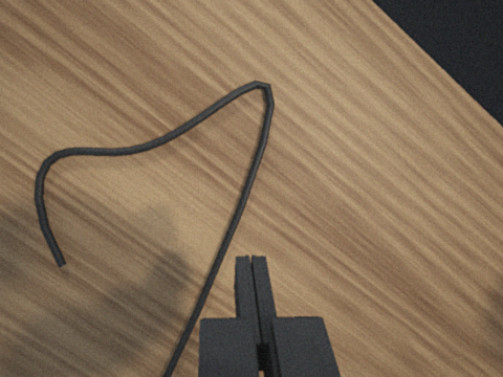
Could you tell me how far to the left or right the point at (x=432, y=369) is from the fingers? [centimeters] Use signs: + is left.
-11.8
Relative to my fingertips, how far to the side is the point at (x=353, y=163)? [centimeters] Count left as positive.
-6.4
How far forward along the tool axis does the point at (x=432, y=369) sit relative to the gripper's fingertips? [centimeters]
1.2
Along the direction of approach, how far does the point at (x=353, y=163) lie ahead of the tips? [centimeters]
7.1
